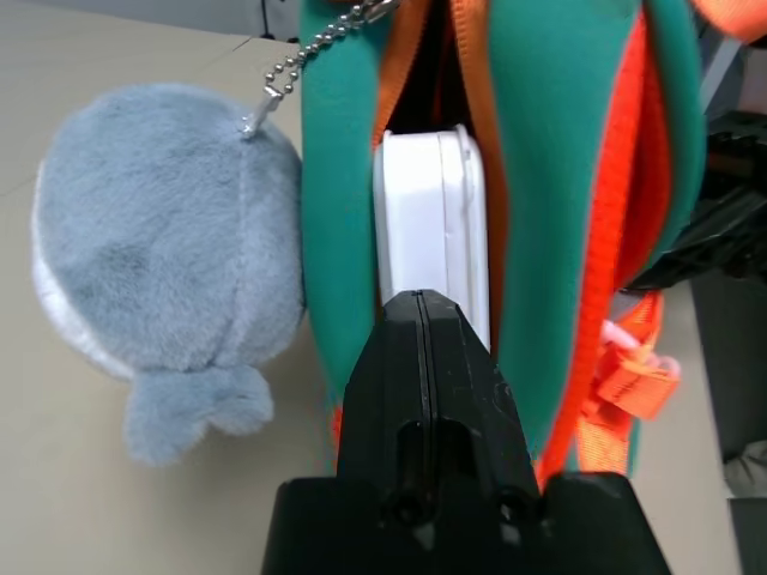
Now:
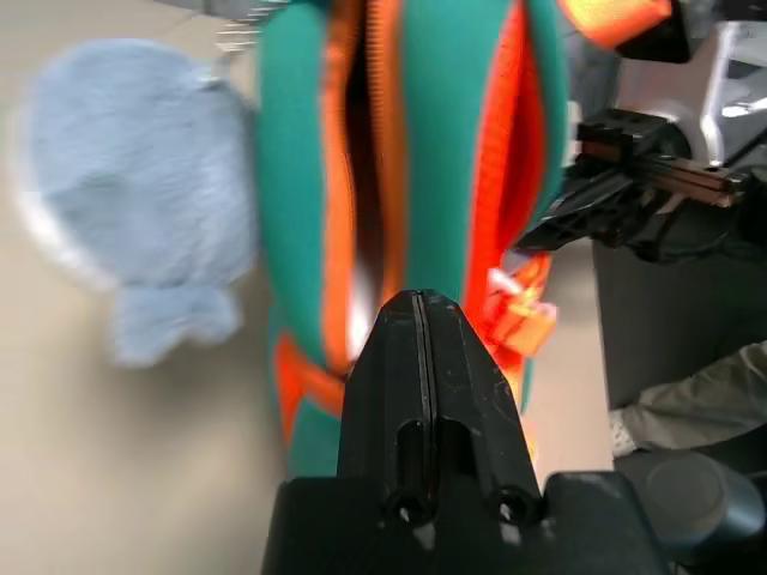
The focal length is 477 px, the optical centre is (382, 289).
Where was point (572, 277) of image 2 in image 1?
[672, 305]
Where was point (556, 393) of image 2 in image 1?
[667, 450]
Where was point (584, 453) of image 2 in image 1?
[711, 531]
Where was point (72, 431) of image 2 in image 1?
[124, 507]
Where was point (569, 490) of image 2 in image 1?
on the gripper
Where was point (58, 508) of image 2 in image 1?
out of view
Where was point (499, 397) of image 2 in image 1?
on the gripper
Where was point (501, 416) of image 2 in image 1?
on the gripper
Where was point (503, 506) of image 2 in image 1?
on the gripper
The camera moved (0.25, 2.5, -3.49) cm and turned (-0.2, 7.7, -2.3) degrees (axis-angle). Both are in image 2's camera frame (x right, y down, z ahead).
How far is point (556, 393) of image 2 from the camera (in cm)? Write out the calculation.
In image 1: (667, 450)
Lens distortion: small
With the camera's turn undone = (667, 450) rotated by (0.2, -7.7, 2.3) degrees = (580, 447)
Disparity in y = 447 - 393 = 54 px
Pixels from centre = 447 - 289 = 158 px
Depth = (focal length × move down - pixels from centre × move ahead) / disparity = (477 × 2.5 - 158 × (-3.49)) / 54 = (1192.5 - (-551.42)) / 54 = 1743.92 / 54 = 32.3 cm
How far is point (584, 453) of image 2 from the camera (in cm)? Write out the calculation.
In image 1: (711, 531)
Lens distortion: small
With the camera's turn undone = (711, 531) rotated by (0.2, -7.7, 2.3) degrees = (615, 521)
Disparity in y = 521 - 453 = 68 px
Pixels from centre = 521 - 289 = 232 px
Depth = (focal length × move down - pixels from centre × move ahead) / disparity = (477 × 2.5 - 232 × (-3.49)) / 68 = (1192.5 - (-809.68)) / 68 = 2002.18 / 68 = 29.4 cm
